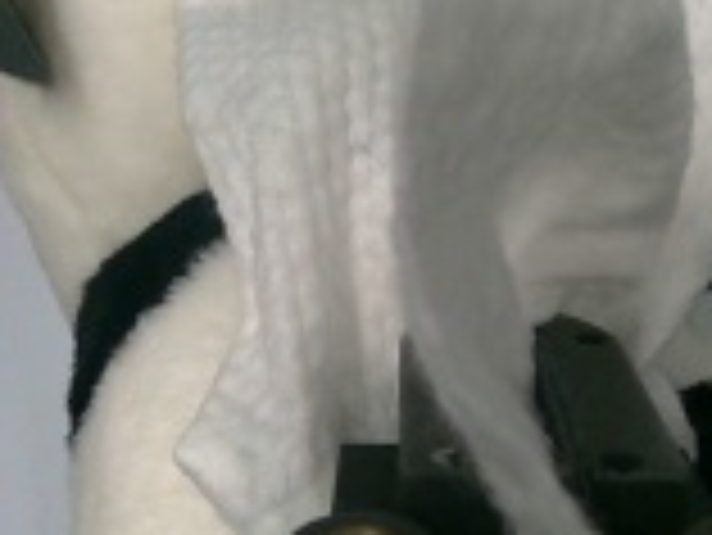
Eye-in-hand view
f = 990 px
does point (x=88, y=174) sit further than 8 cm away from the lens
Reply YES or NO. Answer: YES.
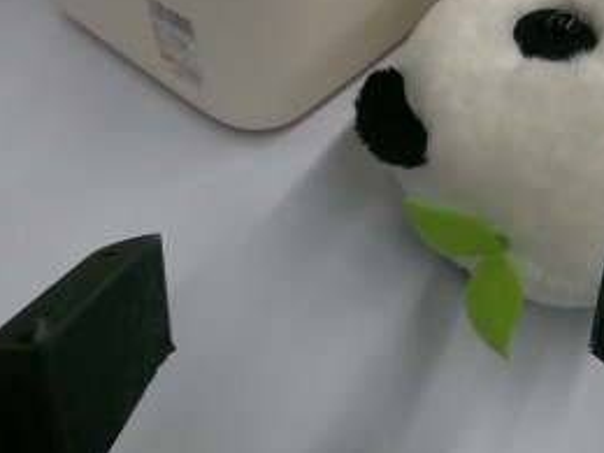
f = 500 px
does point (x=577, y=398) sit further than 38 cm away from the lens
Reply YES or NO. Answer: NO.
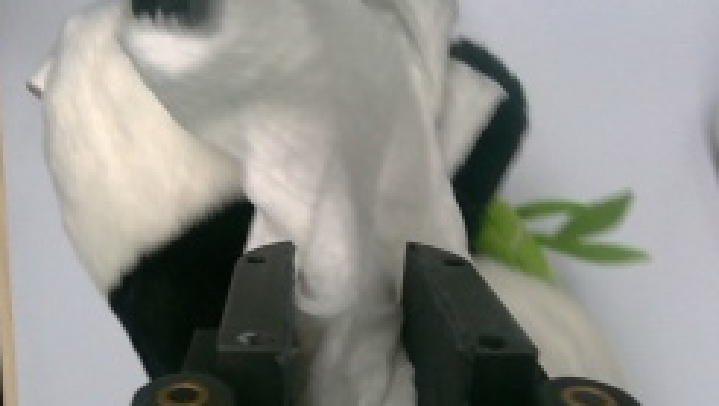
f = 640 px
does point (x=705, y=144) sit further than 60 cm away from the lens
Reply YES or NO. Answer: NO.
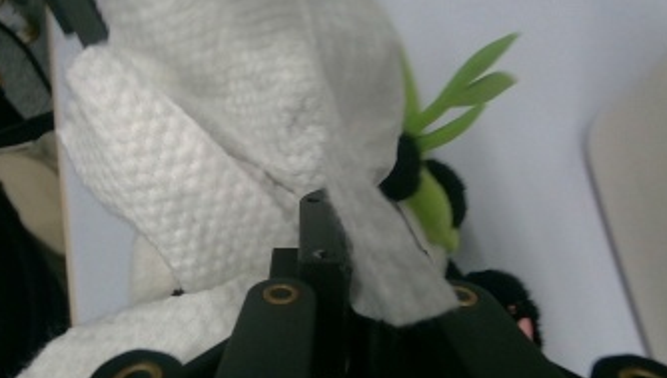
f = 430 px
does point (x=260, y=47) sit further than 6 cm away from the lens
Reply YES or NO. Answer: YES.
